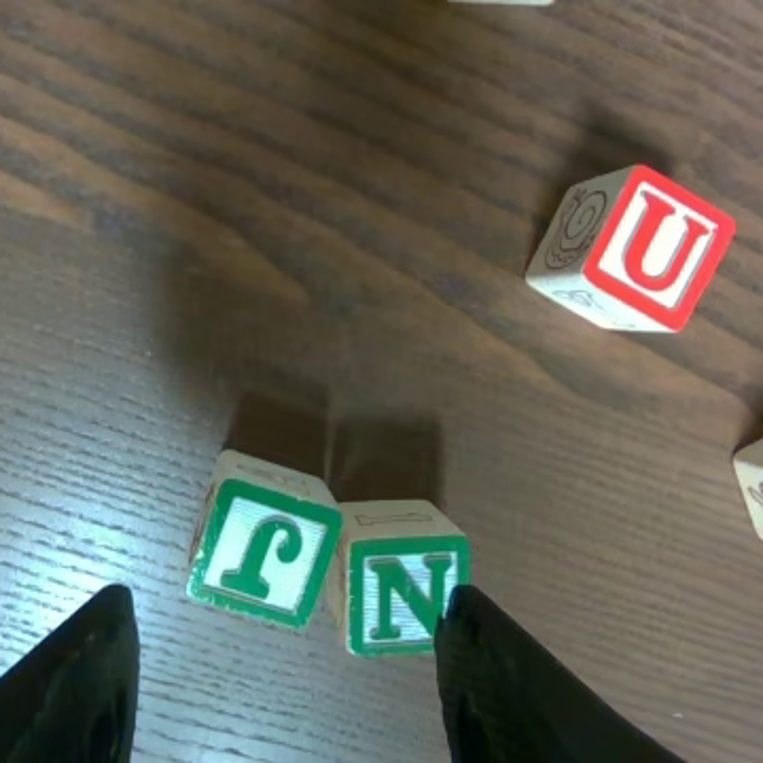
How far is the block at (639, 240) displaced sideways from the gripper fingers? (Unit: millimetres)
right 84 mm

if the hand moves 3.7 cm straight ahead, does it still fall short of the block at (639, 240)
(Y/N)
Y

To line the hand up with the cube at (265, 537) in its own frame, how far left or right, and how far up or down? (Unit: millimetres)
left 3 mm / down 29 mm

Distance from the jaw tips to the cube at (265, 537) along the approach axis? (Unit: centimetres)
5.5 cm

